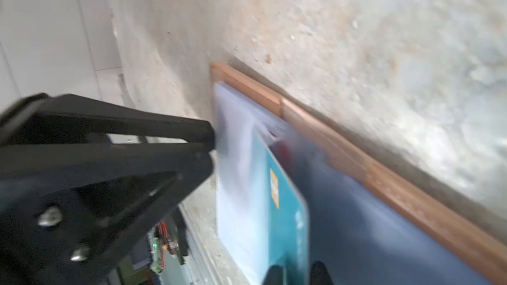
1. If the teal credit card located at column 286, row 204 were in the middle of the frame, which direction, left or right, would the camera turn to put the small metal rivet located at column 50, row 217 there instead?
left
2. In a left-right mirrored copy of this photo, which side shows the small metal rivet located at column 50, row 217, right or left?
right
